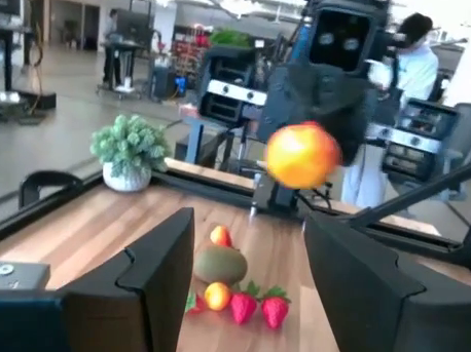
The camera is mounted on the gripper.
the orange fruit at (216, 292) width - 31 mm.
